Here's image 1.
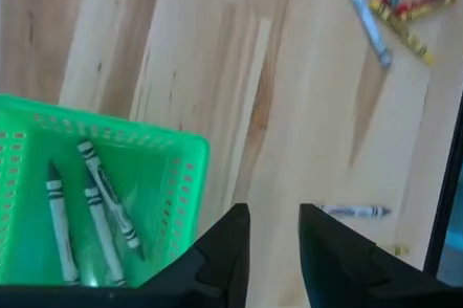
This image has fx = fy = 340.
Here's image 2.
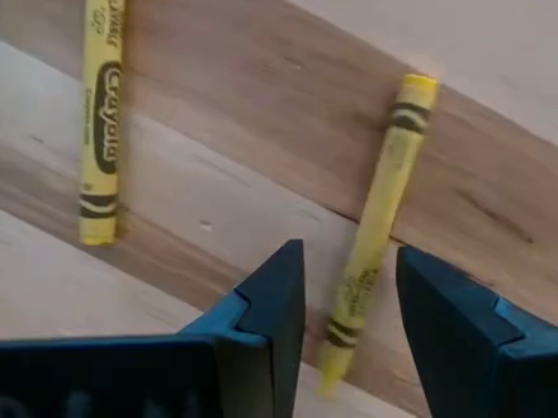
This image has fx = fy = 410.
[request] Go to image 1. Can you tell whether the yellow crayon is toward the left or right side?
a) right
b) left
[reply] a
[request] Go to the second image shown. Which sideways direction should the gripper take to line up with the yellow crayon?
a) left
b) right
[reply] b
